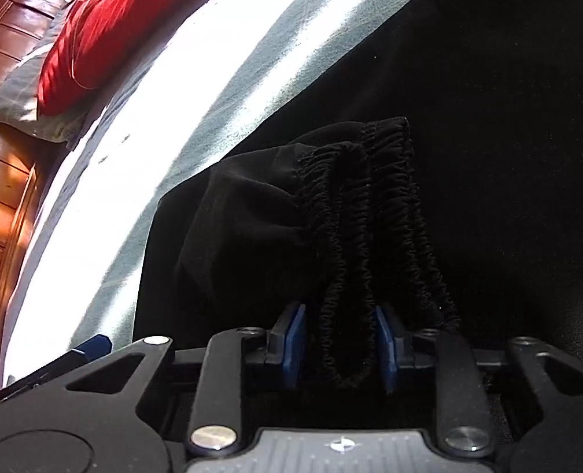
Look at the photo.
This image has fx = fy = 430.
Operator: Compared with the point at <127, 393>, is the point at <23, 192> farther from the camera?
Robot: yes
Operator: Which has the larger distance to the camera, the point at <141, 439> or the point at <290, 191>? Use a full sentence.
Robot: Of the point at <141, 439> and the point at <290, 191>, the one farther from the camera is the point at <290, 191>.
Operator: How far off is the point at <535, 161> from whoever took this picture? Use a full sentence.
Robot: The distance from the camera to the point at <535, 161> is 15.0 cm.
